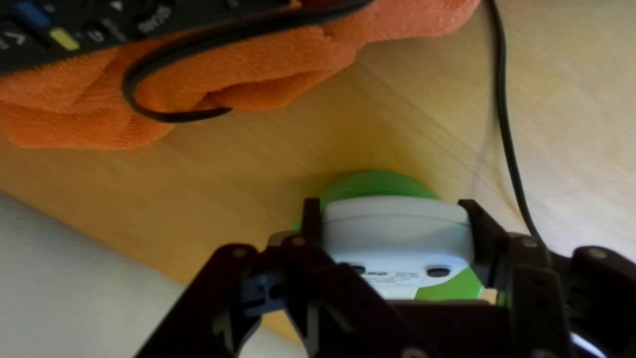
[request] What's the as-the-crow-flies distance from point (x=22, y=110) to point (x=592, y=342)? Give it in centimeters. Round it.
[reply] Approximately 23 cm.
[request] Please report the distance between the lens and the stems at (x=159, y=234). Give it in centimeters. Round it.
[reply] Not in this picture.
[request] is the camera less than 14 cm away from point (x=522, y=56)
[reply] No.
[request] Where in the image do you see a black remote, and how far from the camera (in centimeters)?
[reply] (x=149, y=25), 11 cm
